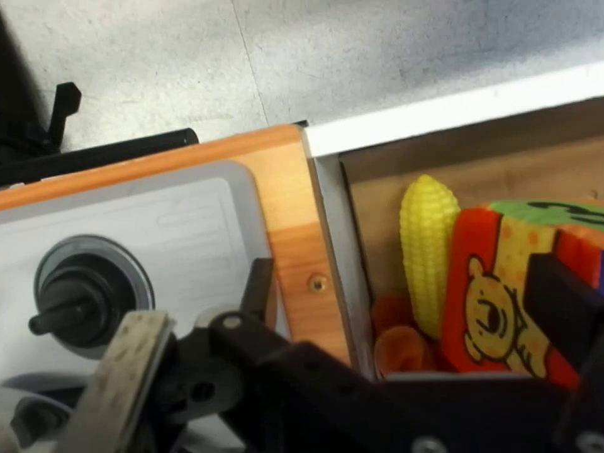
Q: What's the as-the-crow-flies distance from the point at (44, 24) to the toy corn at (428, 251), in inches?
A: 33 inches
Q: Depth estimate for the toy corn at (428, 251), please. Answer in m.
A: 0.23 metres
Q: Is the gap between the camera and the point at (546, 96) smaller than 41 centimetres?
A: yes
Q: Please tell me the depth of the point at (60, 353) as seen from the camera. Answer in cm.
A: 20 centimetres
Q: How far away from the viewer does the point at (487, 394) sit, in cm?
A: 9 centimetres
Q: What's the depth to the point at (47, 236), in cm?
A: 19 centimetres
